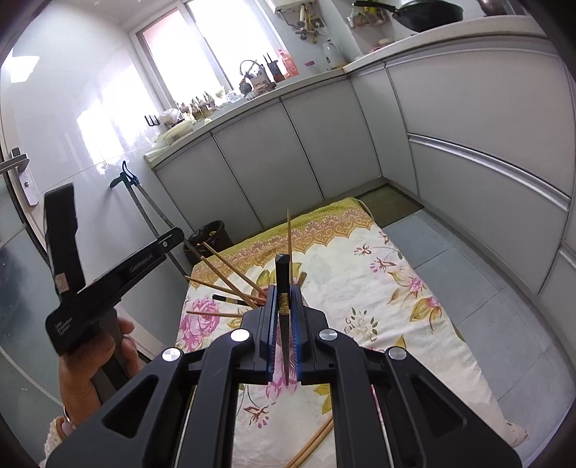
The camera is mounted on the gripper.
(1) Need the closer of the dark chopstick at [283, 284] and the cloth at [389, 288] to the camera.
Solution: The dark chopstick
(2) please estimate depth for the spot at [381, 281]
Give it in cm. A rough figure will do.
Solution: 40 cm
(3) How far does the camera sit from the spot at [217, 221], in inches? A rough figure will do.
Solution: 46 in
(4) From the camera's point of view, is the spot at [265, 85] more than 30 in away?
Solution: Yes
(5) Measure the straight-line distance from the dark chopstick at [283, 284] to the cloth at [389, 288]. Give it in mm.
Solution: 333 mm
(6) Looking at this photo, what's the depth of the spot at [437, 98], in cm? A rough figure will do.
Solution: 46 cm
